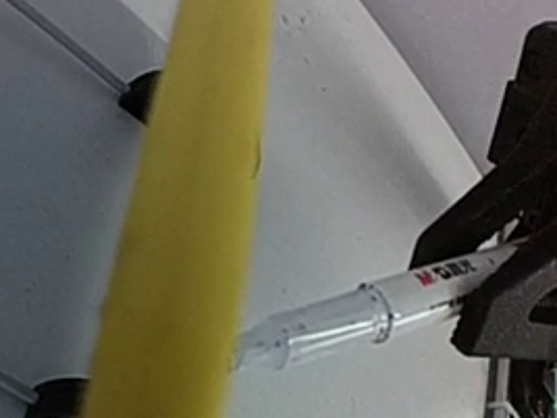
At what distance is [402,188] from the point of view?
0.531 metres

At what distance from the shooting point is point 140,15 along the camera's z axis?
14.45 inches

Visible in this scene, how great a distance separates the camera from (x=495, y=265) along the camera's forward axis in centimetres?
13.3

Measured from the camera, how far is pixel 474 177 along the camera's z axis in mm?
687

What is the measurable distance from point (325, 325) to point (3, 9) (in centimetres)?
24.8

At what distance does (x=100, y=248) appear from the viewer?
0.924ft

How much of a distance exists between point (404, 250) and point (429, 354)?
0.074 meters

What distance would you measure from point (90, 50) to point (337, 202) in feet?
0.616

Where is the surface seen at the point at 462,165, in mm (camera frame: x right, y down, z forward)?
(176, -43, 665)

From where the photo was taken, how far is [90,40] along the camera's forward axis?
32.8 centimetres

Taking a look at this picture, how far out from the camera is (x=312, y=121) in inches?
18.21

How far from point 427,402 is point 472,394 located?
0.261ft

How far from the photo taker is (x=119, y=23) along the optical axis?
1.149 feet

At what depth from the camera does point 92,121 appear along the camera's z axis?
30.7cm

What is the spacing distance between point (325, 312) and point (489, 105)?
0.624 meters

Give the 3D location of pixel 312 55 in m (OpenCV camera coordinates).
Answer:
(0.027, -0.110, 0.505)

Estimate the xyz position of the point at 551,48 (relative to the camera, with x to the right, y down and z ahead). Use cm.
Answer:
(7.8, -4.5, 18.8)
